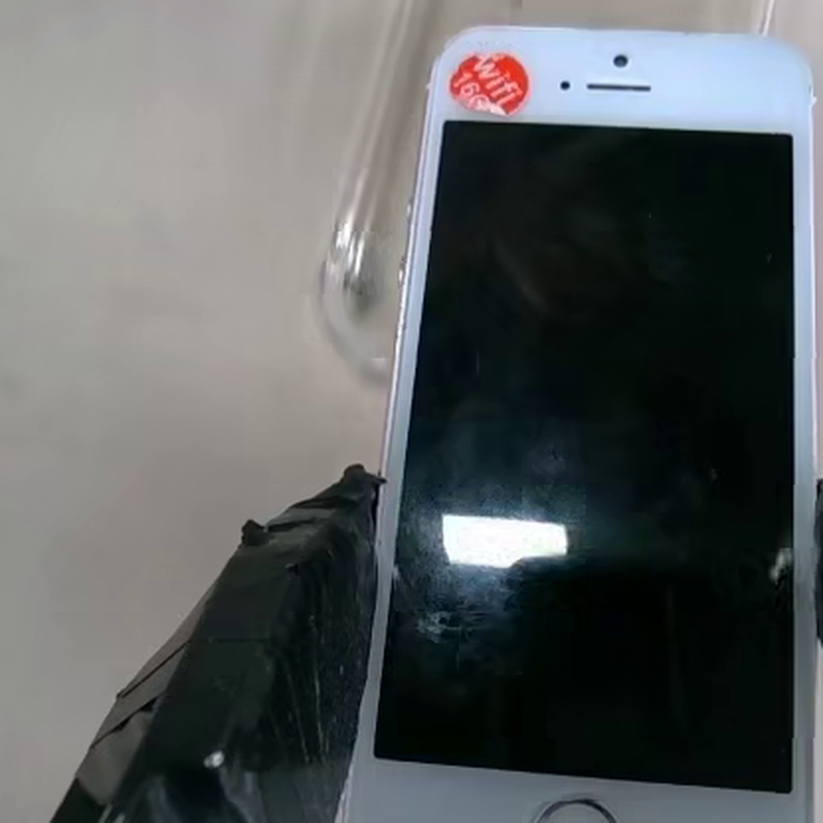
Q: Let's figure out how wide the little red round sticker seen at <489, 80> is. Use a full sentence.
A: The little red round sticker seen at <489, 80> measures 1.1 cm across.
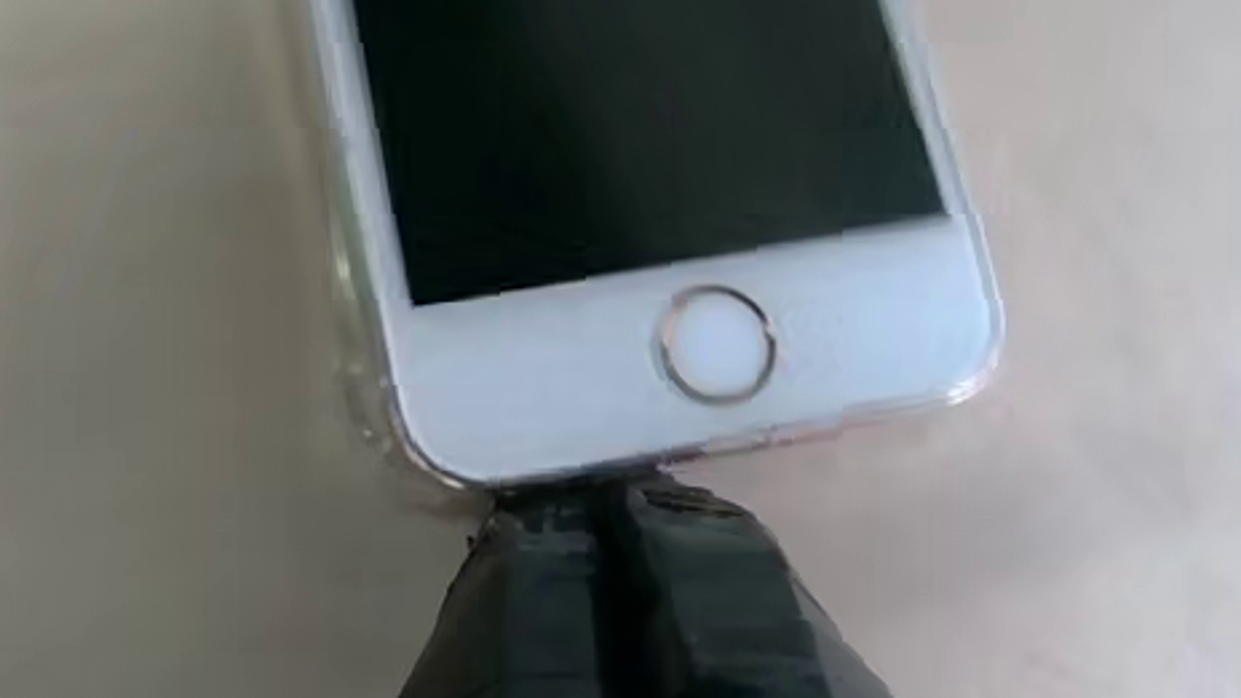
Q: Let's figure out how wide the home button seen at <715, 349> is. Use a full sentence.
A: The home button seen at <715, 349> measures 1.1 cm across.
